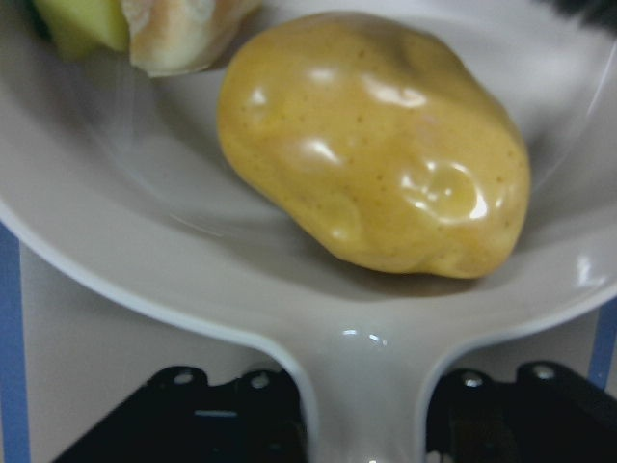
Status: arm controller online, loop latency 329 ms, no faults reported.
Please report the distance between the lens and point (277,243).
15.6 cm
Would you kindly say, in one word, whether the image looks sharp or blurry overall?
Blurry
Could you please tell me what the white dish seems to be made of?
Glossy plastic or ceramic
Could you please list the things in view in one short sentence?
There is a shiny yellow-brown potato, a pale item and a yellow-green item in a white dish, with black gripper parts below, blue stripes at the sides and a dark object at the top right.
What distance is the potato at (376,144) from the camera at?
12.3 cm
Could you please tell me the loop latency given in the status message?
329 ms
